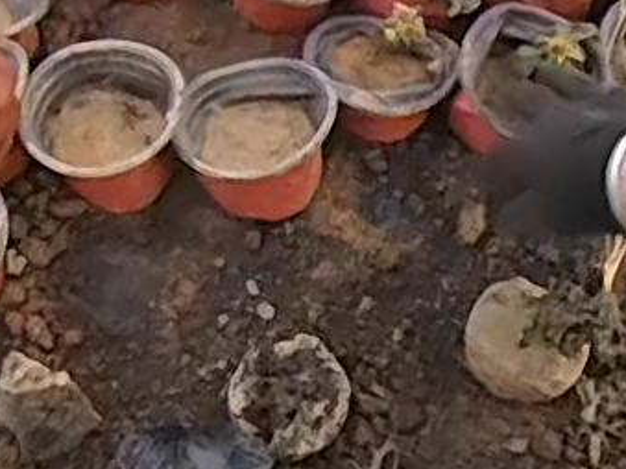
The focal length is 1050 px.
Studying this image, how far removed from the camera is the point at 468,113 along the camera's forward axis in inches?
26.78

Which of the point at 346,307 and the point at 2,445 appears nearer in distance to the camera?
the point at 2,445

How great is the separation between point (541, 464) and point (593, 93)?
21.7 cm

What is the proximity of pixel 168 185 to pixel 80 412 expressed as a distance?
178 millimetres

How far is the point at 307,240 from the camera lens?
0.68 meters

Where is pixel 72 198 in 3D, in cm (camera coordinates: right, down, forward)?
(-15.4, -2.3, 67.1)

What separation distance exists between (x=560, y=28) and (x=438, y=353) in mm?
227

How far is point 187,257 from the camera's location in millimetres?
675

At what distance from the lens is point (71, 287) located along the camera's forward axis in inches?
25.90

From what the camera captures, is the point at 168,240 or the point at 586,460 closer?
the point at 586,460

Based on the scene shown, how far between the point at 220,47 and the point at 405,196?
170 mm

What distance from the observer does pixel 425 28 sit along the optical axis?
0.71m

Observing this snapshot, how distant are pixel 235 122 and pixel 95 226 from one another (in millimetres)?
112

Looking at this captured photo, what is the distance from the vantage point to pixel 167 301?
0.66 m

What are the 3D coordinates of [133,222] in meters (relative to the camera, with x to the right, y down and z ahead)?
(-0.116, -0.008, 0.680)

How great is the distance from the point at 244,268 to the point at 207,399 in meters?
0.09

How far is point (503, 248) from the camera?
0.69 metres

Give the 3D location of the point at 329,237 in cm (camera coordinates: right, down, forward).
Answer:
(1.1, 0.2, 67.8)

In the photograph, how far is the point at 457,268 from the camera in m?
0.69

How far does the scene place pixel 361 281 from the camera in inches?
26.41
